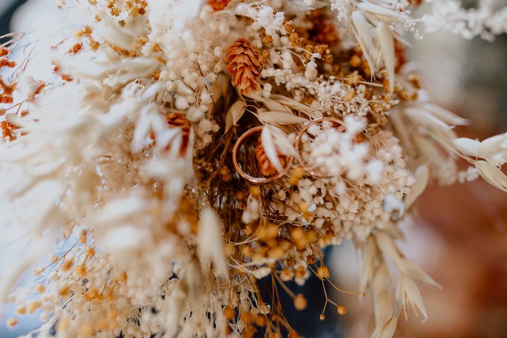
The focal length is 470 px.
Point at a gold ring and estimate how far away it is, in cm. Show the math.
Pixel: (299, 144)
Edge pixels: (307, 171), (317, 118)
Size in the image = √((317 - 307)² + (171 - 118)²) = 54 px
Actual size ≈ 1.9 cm
Distance = focal length × actual size / size in the image = 470 × 1.9 / 54 = 16.5 cm
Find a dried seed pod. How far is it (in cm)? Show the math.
Pixel: (243, 66)
Edge pixels: (238, 38), (248, 93)
Size in the image = √((248 - 238)² + (93 - 38)²) = 56 px
Actual size ≈ 2.0 cm
Distance = focal length × actual size / size in the image = 470 × 2.0 / 56 = 16.8 cm
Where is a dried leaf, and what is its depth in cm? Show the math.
Pixel: (387, 51)
Edge pixels: (382, 23), (392, 92)
Size in the image = √((392 - 382)² + (92 - 23)²) = 70 px
Actual size ≈ 2.5 cm
Distance = focal length × actual size / size in the image = 470 × 2.5 / 70 = 16.8 cm
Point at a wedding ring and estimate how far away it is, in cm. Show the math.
Pixel: (247, 175)
Edge pixels: (237, 139), (274, 180)
Size in the image = √((274 - 237)² + (180 - 139)²) = 55 px
Actual size ≈ 2.0 cm
Distance = focal length × actual size / size in the image = 470 × 2.0 / 55 = 17.1 cm
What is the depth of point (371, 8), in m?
0.175
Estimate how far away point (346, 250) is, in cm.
23.7
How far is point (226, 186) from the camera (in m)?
0.187
